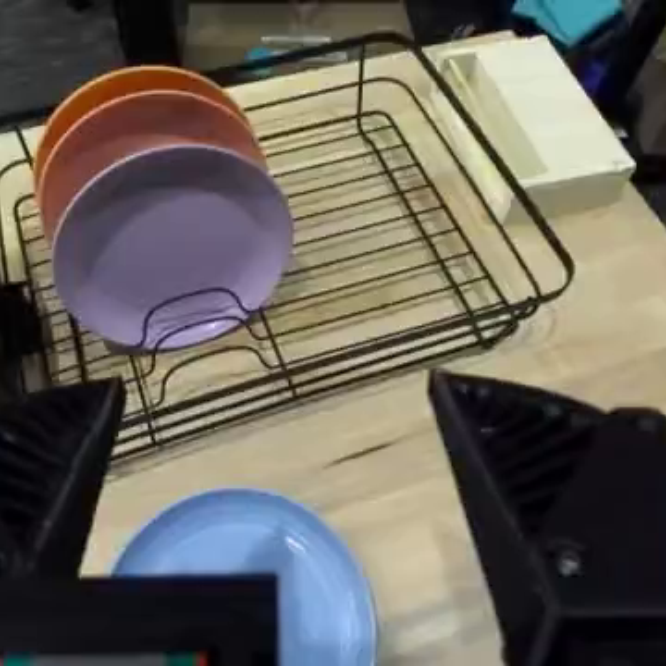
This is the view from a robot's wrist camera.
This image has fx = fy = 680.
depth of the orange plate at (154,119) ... 48.2 cm
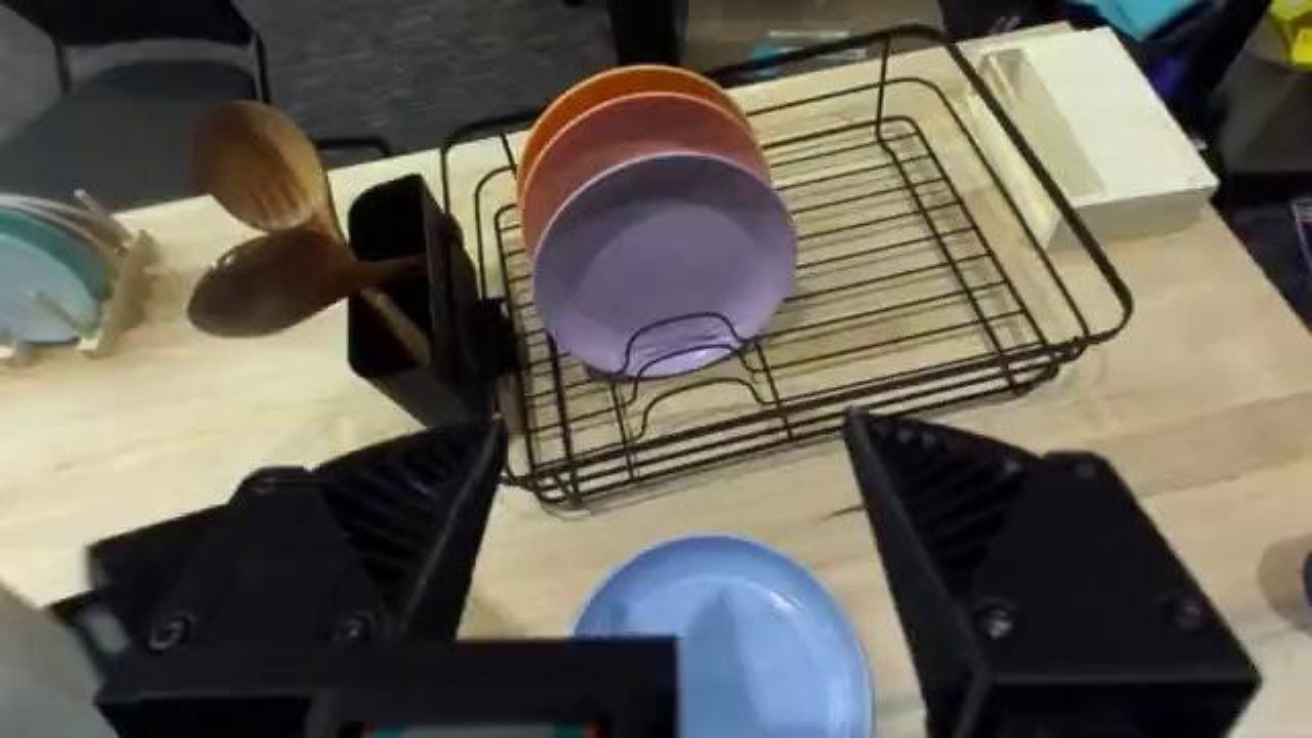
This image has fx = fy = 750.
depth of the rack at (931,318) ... 56.0 cm
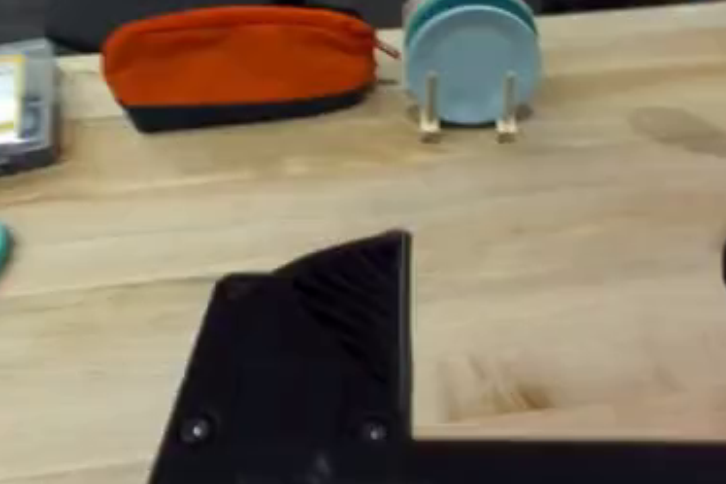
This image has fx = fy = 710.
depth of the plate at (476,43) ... 57.9 cm
